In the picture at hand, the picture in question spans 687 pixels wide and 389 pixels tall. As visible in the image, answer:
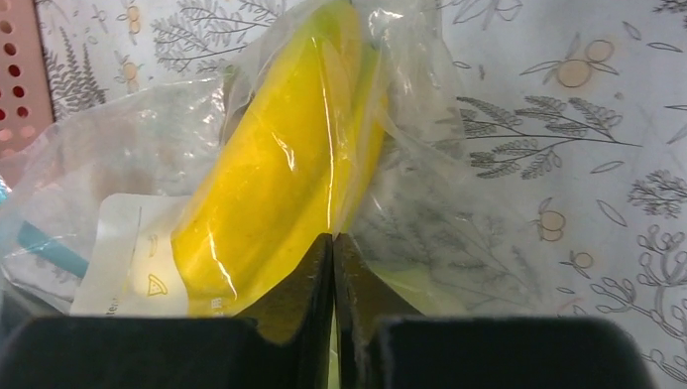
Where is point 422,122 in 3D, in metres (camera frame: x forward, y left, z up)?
(0.196, -0.036, 0.033)

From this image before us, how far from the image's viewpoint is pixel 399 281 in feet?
0.709

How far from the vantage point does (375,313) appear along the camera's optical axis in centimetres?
8.1

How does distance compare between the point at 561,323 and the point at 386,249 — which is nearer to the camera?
the point at 561,323

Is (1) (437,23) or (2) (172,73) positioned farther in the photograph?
(2) (172,73)

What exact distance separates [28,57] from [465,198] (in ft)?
1.081

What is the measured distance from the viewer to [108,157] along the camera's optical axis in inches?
11.22

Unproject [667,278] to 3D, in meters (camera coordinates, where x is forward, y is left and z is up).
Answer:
(0.167, -0.125, -0.032)

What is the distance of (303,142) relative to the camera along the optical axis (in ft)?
0.524

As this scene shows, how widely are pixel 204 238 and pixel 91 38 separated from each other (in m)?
0.216

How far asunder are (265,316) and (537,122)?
5.63 inches

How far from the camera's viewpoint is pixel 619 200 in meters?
0.168

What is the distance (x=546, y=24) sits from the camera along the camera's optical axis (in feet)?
0.537

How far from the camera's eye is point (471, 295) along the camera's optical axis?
0.207 m

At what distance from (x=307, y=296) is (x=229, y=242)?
80mm

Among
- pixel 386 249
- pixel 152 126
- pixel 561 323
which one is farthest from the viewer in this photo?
pixel 152 126

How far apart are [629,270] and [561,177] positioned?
0.045 metres

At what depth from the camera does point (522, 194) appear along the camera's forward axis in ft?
0.604

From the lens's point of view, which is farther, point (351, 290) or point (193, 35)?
point (193, 35)

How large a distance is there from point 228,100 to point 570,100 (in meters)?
0.173

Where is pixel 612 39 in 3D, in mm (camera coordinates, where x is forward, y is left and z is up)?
(155, -98, 56)

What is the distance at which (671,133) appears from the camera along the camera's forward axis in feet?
0.507

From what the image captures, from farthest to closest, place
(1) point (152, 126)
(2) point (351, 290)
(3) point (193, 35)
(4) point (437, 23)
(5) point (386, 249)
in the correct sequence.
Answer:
(1) point (152, 126), (3) point (193, 35), (5) point (386, 249), (4) point (437, 23), (2) point (351, 290)
